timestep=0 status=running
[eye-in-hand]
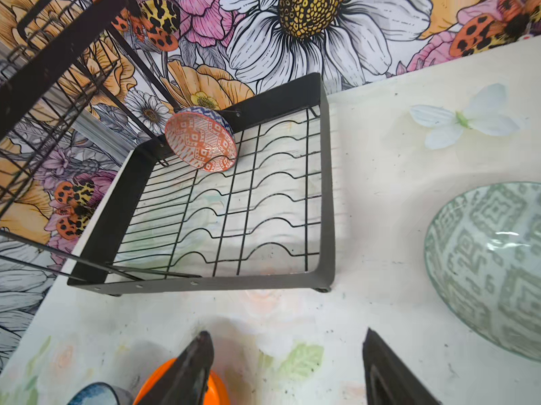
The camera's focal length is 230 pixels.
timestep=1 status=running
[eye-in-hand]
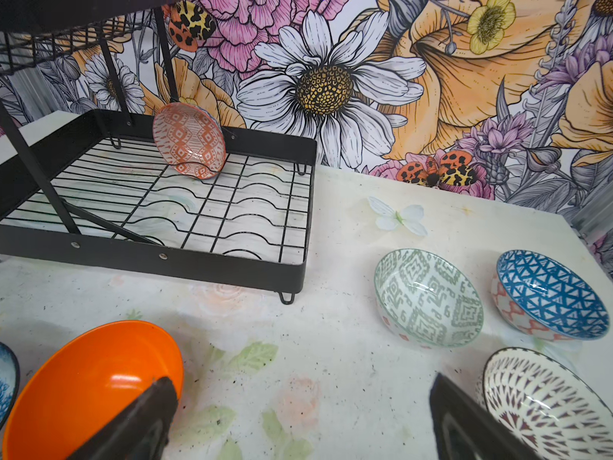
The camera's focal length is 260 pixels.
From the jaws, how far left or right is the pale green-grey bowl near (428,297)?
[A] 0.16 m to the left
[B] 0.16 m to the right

[B] 0.16 m to the right

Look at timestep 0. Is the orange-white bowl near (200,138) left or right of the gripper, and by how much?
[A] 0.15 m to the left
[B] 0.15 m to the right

[A] 0.15 m to the left

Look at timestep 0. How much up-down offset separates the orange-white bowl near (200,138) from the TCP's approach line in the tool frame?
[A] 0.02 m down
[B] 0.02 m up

[B] 0.02 m up

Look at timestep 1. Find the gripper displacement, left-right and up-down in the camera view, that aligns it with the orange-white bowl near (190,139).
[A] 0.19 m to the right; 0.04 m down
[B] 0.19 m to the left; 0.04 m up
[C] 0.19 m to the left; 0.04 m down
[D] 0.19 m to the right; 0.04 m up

[B] 0.19 m to the left; 0.04 m up

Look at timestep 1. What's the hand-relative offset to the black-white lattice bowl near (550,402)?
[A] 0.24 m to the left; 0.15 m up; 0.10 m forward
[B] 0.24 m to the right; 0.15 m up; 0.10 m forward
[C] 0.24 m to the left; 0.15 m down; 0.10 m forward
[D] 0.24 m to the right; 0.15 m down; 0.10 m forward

[D] 0.24 m to the right; 0.15 m down; 0.10 m forward

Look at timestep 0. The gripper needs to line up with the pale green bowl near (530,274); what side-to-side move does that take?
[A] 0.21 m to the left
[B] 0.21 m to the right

[B] 0.21 m to the right

